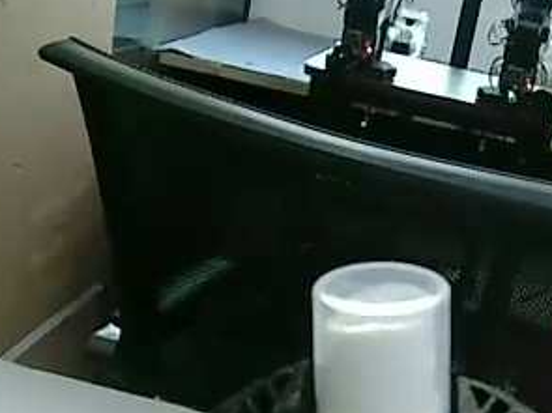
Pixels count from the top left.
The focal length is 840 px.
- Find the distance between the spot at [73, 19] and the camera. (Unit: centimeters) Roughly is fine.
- ~126 cm
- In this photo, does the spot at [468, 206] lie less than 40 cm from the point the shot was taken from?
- no
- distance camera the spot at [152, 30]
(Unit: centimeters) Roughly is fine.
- ~166 cm
